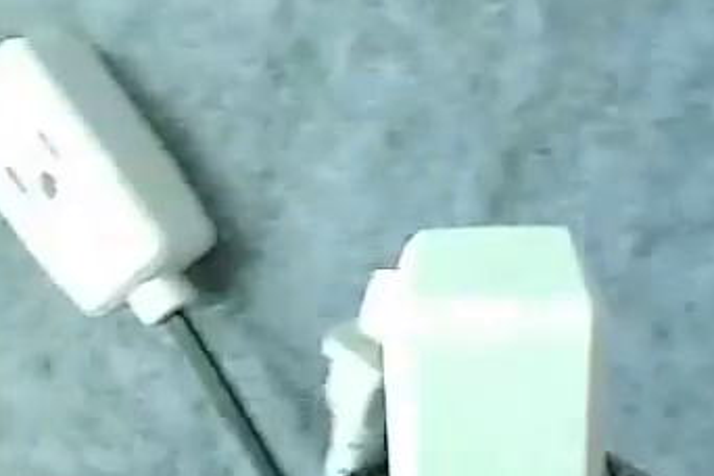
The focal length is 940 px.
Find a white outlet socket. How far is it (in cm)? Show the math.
Location: (78, 172)
Edges: (6, 220), (142, 120)
Span in pixels = sqrt((142 - 6)^2 + (220 - 120)^2) = 169 px
Real span ≈ 3.5 cm
Depth = focal length * real span / span in pixels = 940 * 3.5 / 169 = 19.5 cm
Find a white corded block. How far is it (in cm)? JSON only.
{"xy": [485, 416], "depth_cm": 10.0}
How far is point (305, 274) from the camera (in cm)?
19.0
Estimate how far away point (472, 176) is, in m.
0.171
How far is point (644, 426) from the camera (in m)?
0.172
